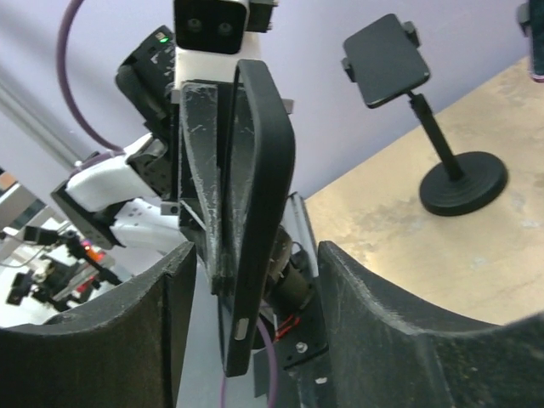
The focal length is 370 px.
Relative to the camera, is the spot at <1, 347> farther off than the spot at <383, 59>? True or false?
False.
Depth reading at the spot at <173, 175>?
266 mm.
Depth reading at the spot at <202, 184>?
209 mm.
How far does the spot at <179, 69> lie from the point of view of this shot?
236 mm.
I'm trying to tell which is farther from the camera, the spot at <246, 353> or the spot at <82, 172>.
The spot at <82, 172>.
